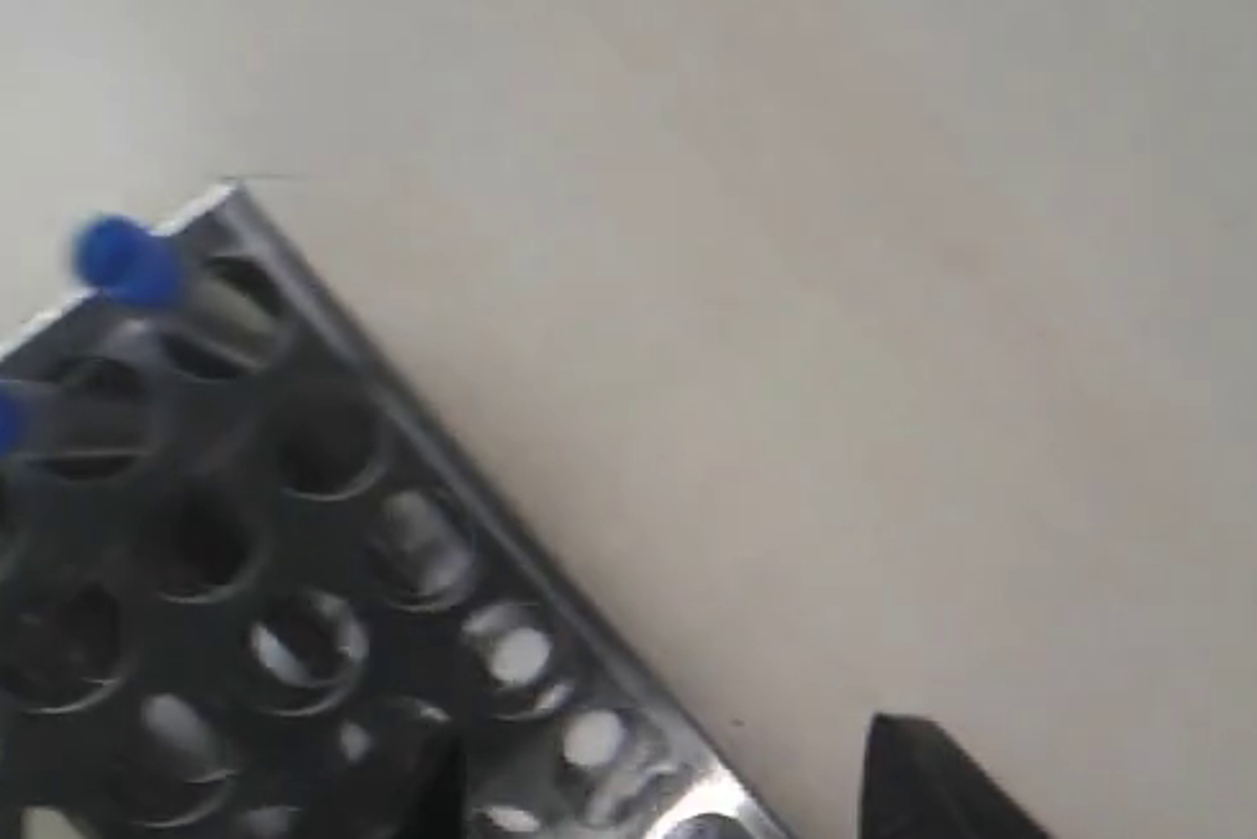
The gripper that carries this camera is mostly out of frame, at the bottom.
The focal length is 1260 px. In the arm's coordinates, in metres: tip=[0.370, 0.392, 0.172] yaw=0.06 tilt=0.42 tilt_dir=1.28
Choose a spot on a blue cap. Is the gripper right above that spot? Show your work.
Blue cap: at (121, 260)
Spot straight below the gripper: (568, 674)
Offset right in the image ≈ -0.067 m
Offset up in the image ≈ 0.061 m
Image right, in the arm's axes = (cos(yaw), sin(yaw)) = (cos(0.06), sin(0.06)) = (0.998, 0.060)
Image up, in the arm's axes = (-sin(yaw), cos(yaw)) = (-0.060, 0.998)
Move = offset right · image right + offset up · image up = -0.067 · (0.998, 0.060) + 0.061 · (-0.060, 0.998) = (-0.071, 0.057) m
Goal = tip + move = (0.370, 0.392) + (-0.071, 0.057) = (0.299, 0.449) m
Distance to move = √((-0.071)² + 0.057²) = 0.091 m
Lined up (within 0.02 m)? 0.091 ≥ 0.02, so no
